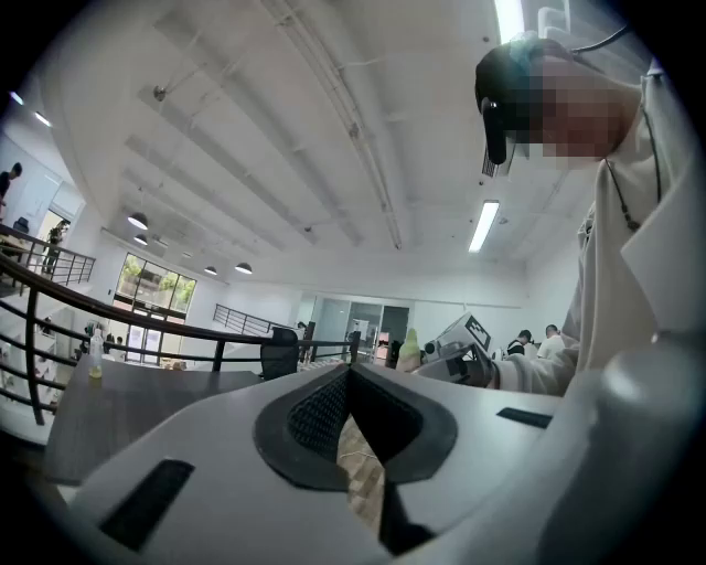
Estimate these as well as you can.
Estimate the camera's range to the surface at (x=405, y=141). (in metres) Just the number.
1.7

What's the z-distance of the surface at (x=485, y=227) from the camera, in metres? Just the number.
1.9

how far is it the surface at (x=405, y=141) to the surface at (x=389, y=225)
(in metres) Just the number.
1.6

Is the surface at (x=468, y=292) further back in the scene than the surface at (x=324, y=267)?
no

